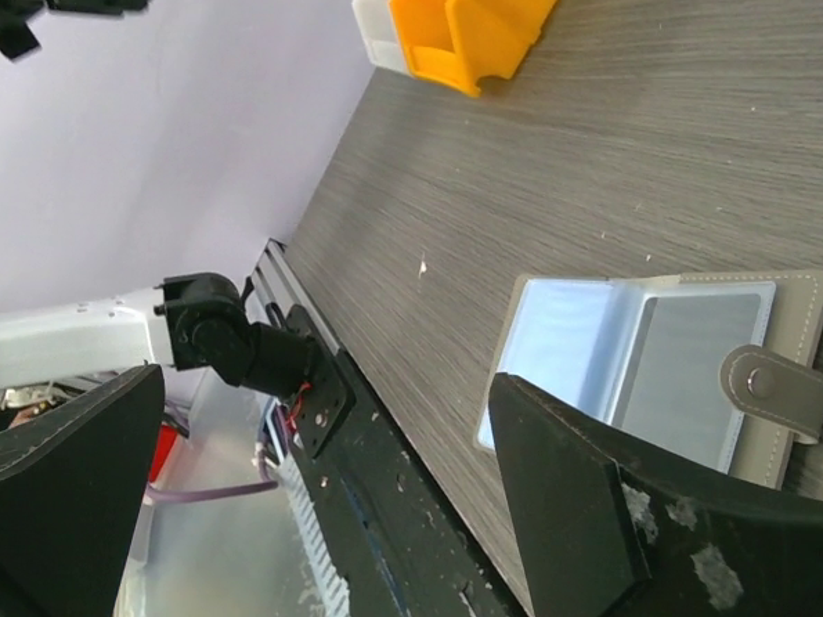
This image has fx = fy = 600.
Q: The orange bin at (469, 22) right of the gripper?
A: Yes
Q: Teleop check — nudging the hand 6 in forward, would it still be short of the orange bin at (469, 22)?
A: Yes
